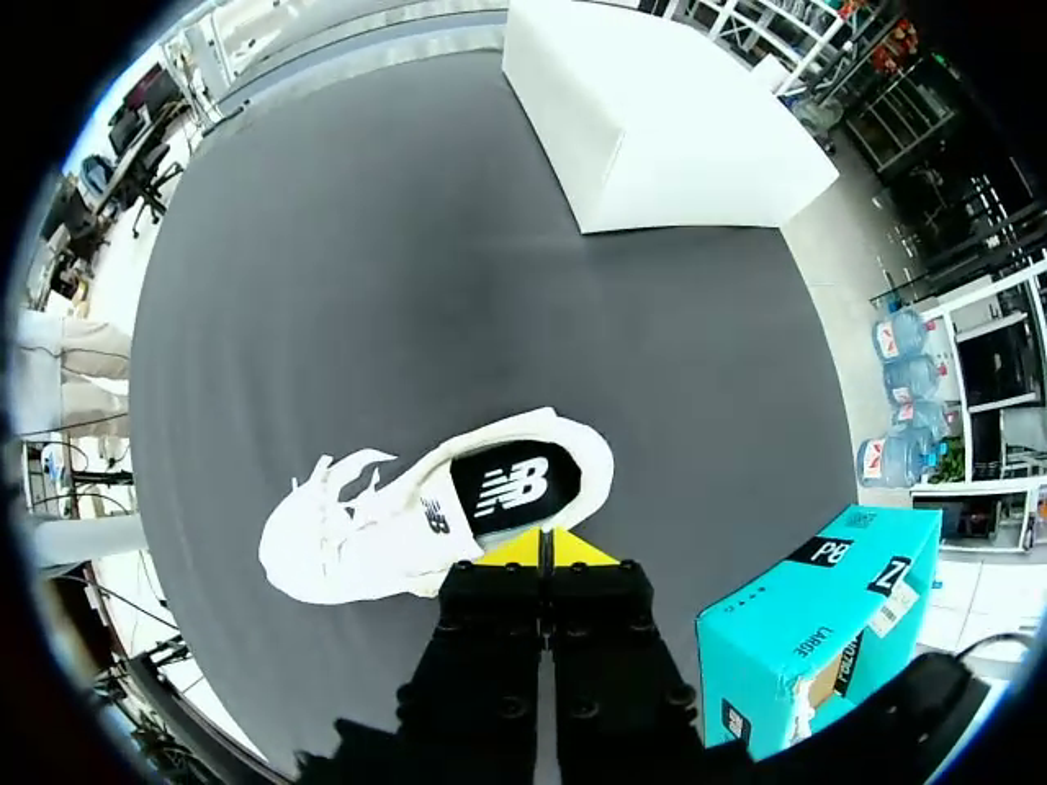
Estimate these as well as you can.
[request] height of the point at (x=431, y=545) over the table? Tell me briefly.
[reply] Measured up from the table, the point at (x=431, y=545) is at 9.3 cm.
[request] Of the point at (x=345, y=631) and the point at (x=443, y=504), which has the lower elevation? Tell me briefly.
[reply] Of the point at (x=345, y=631) and the point at (x=443, y=504), the point at (x=345, y=631) is lower.
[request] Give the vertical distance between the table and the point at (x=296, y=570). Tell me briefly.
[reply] Relative to the table, the height of the point at (x=296, y=570) is 6.1 cm.
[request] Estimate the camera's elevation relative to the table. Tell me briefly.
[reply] The lens's height over the table is 27.5 cm.
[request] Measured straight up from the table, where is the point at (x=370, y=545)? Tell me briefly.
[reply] Relative to the table, the height of the point at (x=370, y=545) is 8.1 cm.
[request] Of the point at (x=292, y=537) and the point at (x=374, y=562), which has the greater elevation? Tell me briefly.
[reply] The one that's higher is the point at (x=374, y=562).
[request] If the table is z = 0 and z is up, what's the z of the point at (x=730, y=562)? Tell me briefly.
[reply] Relative to the table, the height of the point at (x=730, y=562) is 0.0 cm.
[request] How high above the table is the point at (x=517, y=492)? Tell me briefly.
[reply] The point at (x=517, y=492) is 3.7 cm above the table.
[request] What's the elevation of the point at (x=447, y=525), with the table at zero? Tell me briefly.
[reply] Measured up from the table, the point at (x=447, y=525) is at 9.5 cm.
